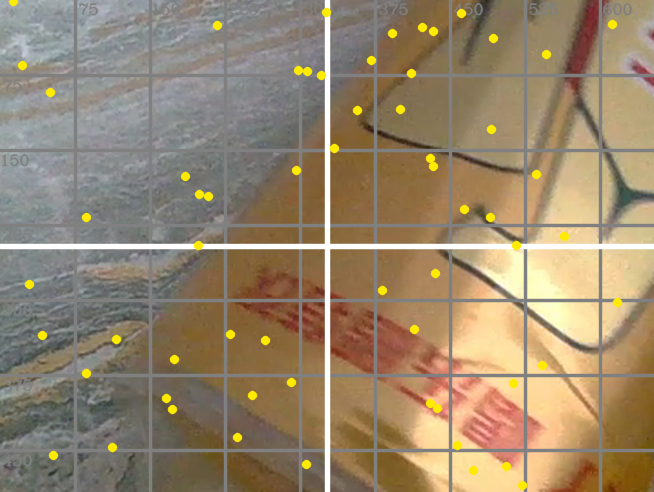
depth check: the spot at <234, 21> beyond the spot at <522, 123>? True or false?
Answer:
True.
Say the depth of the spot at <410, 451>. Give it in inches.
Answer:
About 2.6 in.
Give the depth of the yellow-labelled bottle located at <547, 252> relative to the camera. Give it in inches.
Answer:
About 2.9 in.
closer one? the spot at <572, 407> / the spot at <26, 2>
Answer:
The spot at <572, 407>.
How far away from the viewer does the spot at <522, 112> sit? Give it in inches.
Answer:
About 3.3 in.
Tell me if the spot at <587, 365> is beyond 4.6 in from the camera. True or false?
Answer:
False.
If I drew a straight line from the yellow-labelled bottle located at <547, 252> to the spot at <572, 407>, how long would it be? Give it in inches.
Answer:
About 0.6 in.
